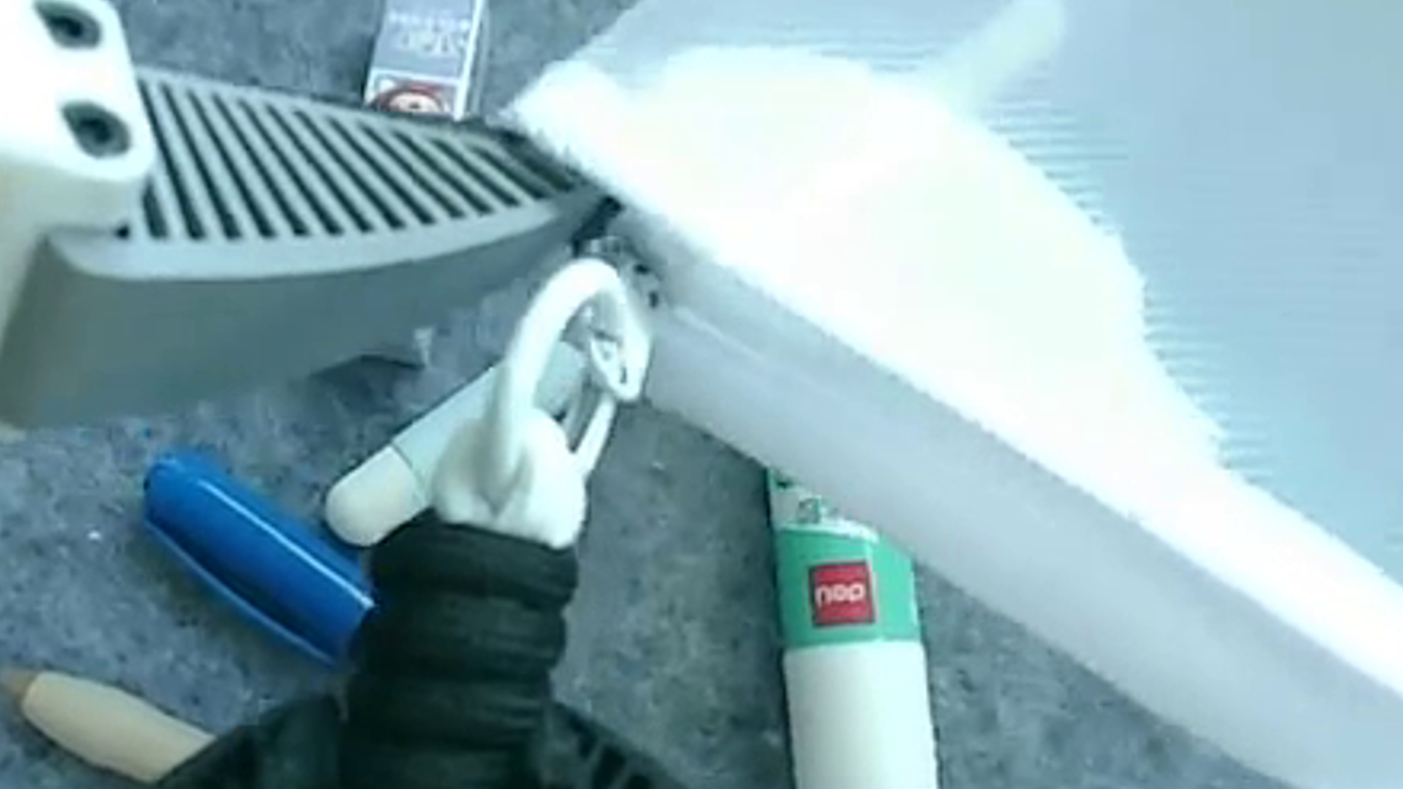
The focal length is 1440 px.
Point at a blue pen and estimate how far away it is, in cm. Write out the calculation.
Location: (257, 554)
Opposite edges: (224, 599), (281, 510)
Size in pixels = √((281 − 224)² + (599 − 510)²) = 106 px
True size ≈ 1.6 cm
Distance from the camera = focal length × true size / size in pixels = 1440 × 1.6 / 106 = 21.7 cm
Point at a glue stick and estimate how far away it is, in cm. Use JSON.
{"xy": [848, 643], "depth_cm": 20.0}
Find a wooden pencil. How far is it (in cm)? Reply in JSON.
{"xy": [119, 726], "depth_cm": 20.9}
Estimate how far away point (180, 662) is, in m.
0.219
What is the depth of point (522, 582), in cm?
11.8
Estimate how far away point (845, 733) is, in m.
0.198
